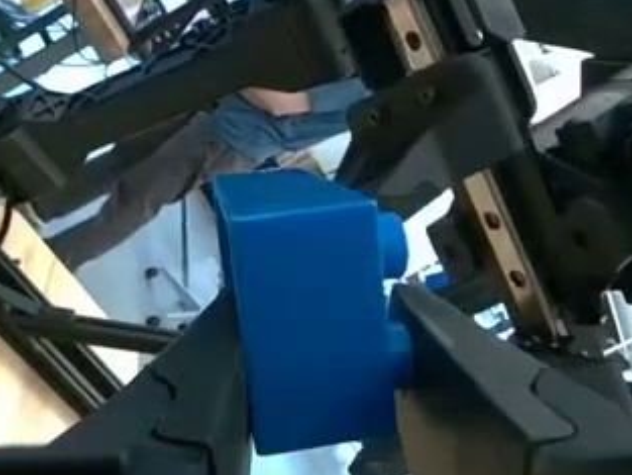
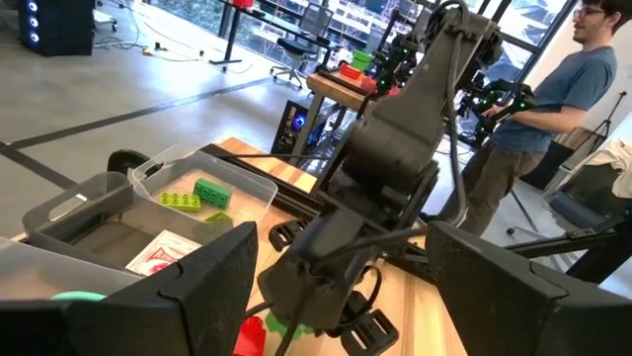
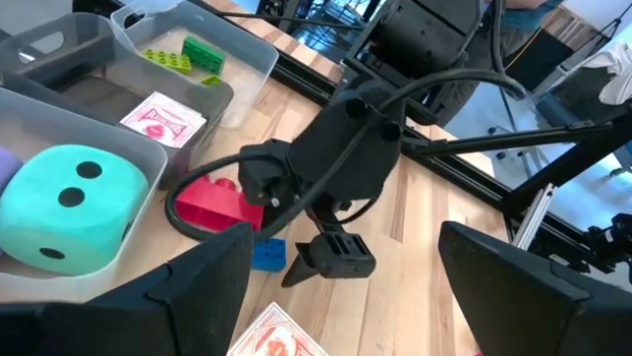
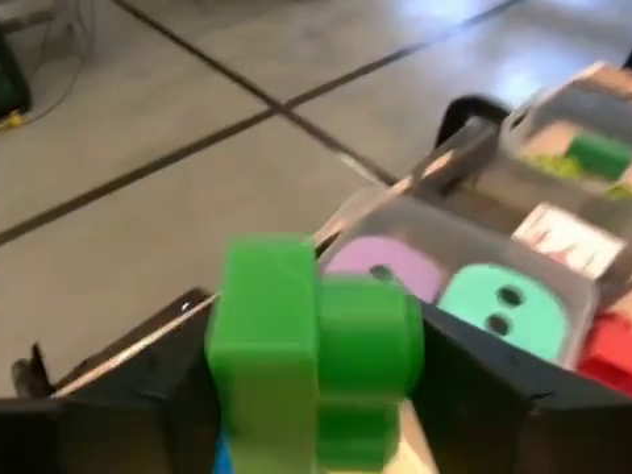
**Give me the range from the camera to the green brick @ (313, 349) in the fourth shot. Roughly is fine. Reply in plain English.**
0.07 m, roughly.

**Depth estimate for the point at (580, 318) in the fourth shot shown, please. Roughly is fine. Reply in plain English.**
Roughly 0.31 m from the viewpoint.

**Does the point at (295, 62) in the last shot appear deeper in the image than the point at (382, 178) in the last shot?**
Yes.

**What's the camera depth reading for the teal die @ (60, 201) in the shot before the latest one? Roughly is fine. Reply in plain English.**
Around 0.24 m.

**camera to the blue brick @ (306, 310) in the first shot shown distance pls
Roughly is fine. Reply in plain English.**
Looks like 0.09 m.

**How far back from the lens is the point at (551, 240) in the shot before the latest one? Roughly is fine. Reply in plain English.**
About 0.67 m from the camera.

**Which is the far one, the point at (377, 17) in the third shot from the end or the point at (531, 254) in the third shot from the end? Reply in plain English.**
That's the point at (377, 17) in the third shot from the end.

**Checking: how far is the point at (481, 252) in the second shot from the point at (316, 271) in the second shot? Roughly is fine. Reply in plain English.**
About 0.15 m, straight-line.

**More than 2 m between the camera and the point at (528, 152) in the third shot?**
Yes.

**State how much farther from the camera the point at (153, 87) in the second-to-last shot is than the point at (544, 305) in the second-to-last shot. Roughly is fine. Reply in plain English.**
Something like 0.37 m.

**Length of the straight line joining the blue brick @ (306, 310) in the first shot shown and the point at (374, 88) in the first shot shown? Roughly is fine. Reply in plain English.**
Estimated: 0.16 m.

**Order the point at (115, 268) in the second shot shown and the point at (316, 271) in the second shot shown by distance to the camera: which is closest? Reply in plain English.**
The point at (316, 271) in the second shot shown is closer to the camera.

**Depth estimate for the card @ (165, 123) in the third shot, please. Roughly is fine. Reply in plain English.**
Its depth is about 0.38 m.

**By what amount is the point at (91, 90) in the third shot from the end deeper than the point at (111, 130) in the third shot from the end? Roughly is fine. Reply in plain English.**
Looks like 0.35 m.

